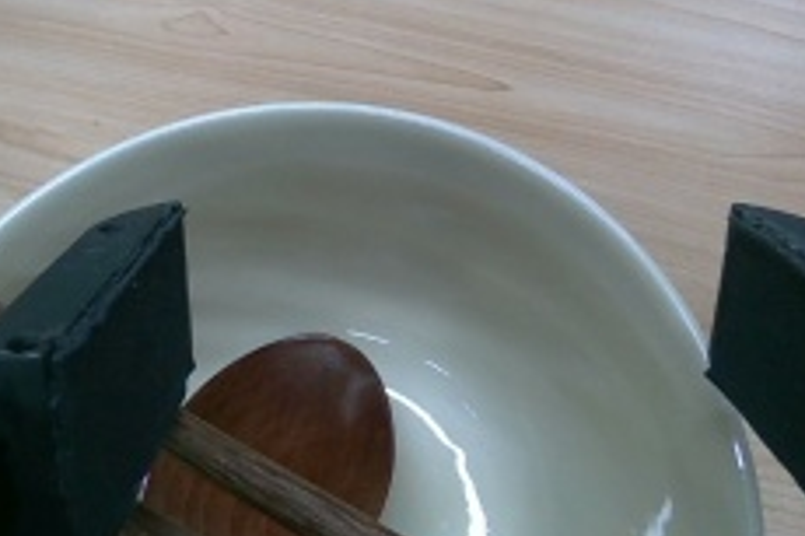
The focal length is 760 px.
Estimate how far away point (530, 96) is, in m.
0.234
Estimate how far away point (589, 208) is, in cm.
12.5
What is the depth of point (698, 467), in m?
0.108
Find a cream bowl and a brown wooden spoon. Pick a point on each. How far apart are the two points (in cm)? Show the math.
Cream bowl: pixel (523, 218), depth ≈ 13.4 cm
Brown wooden spoon: pixel (285, 411), depth ≈ 14.7 cm
Difference across the image ≈ 5.8 cm
Depth difference = 14.7 - 13.4 = 1.3 cm
Straight-line distance = √(difference across the image² + depth difference²) = √(5.8² + 1.3²) = 5.9 cm
